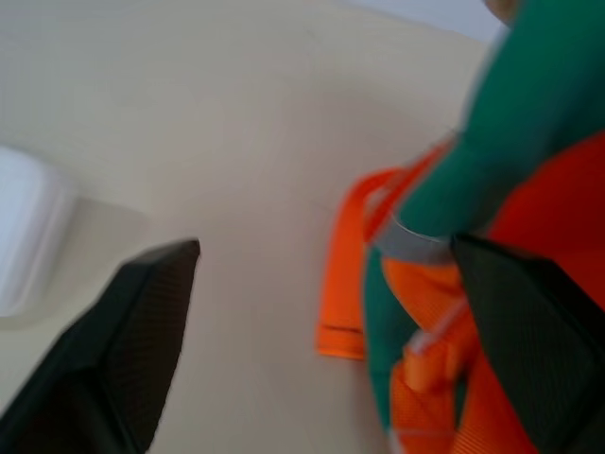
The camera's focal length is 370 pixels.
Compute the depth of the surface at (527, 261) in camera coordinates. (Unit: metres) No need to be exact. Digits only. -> 0.07
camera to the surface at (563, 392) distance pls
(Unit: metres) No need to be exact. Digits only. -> 0.06
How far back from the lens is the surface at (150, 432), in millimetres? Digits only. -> 70
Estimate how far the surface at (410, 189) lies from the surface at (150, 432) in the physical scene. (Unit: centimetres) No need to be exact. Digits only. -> 8
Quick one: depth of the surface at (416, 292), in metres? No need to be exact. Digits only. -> 0.11
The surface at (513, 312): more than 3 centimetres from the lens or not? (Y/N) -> Y
